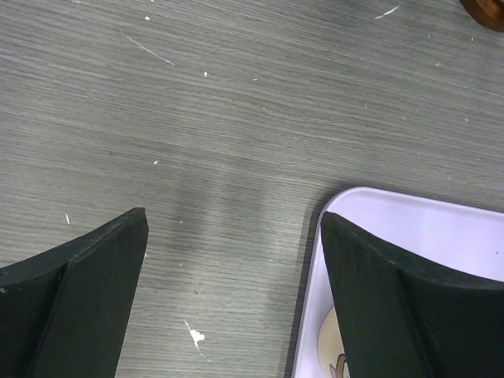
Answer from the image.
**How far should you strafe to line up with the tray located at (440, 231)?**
17 cm right.

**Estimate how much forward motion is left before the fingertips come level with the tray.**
5 cm.

